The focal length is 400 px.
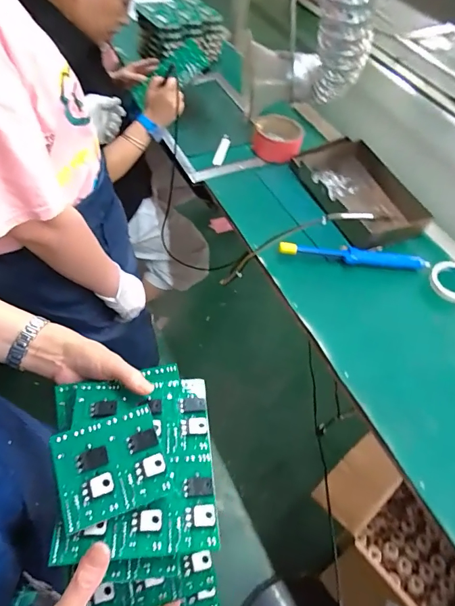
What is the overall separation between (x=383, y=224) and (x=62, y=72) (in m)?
0.704

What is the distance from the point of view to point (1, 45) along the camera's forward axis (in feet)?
1.284

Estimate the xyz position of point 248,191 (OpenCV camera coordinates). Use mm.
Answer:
(47, -269, 951)

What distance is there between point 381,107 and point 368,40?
45.7 cm

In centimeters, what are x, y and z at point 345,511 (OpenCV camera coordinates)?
(33.0, 59.1, 116.5)

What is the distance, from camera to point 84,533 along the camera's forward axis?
0.318 metres

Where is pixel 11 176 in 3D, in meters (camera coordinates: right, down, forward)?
(-0.242, -0.142, 0.432)

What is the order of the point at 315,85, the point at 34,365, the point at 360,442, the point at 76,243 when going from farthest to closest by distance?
the point at 360,442, the point at 315,85, the point at 76,243, the point at 34,365

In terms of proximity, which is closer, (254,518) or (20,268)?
(20,268)

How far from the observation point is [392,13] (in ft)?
5.714

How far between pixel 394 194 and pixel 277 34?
0.942 metres

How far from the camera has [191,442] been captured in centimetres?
38.7

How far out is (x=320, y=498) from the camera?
3.884 feet

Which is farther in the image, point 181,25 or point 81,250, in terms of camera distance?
point 181,25

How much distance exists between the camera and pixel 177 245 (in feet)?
4.367

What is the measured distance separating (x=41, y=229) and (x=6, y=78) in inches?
6.87

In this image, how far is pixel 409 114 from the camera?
130.4 cm

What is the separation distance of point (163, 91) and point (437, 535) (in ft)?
4.737

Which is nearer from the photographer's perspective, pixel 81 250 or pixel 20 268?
pixel 81 250

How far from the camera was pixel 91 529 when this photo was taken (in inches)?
12.62

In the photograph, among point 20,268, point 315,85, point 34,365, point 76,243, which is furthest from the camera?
point 315,85

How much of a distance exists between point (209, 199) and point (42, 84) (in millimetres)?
552

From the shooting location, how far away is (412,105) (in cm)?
129.6
